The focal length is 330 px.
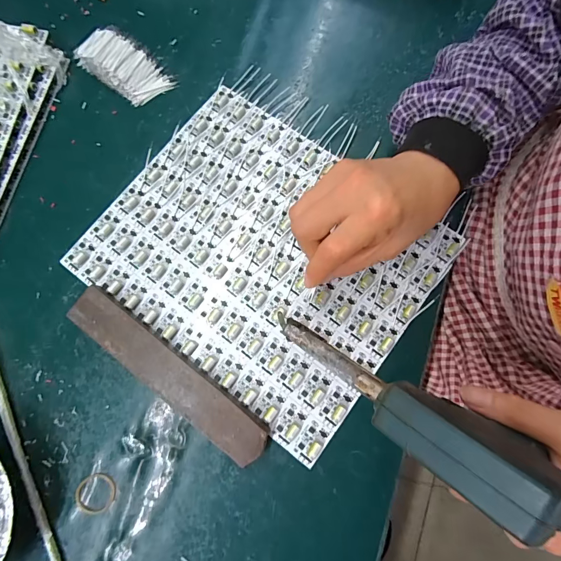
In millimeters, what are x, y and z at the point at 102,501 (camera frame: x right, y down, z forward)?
(-145, 179, 269)

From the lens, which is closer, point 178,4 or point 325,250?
point 325,250

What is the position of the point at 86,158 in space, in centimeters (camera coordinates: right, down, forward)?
(-19.7, -12.4, 33.7)

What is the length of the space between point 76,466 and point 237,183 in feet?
0.928

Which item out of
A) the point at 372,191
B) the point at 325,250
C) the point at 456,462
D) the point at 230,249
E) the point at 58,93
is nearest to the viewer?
the point at 456,462

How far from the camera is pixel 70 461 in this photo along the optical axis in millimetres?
276

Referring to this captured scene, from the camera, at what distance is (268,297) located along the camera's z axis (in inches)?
11.77

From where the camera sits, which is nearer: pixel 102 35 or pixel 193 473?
pixel 193 473

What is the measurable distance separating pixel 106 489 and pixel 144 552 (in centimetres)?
5.7

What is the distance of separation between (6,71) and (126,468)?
0.401 metres

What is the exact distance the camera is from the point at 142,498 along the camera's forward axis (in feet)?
0.880

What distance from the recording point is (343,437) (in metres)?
0.273

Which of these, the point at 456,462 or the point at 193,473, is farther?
the point at 193,473

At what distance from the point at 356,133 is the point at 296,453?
0.987 feet

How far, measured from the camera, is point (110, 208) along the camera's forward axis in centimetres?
32.3

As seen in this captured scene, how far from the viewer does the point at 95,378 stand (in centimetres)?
29.0

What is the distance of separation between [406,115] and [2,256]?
385mm

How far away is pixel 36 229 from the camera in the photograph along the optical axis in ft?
1.050

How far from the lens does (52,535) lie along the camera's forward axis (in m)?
0.260

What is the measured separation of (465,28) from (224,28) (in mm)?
261

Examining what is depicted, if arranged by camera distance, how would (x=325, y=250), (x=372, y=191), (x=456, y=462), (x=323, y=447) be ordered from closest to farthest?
(x=456, y=462), (x=372, y=191), (x=325, y=250), (x=323, y=447)

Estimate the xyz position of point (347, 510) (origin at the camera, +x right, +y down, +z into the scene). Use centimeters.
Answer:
(5.4, 18.5, 26.6)

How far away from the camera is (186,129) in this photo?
1.117ft
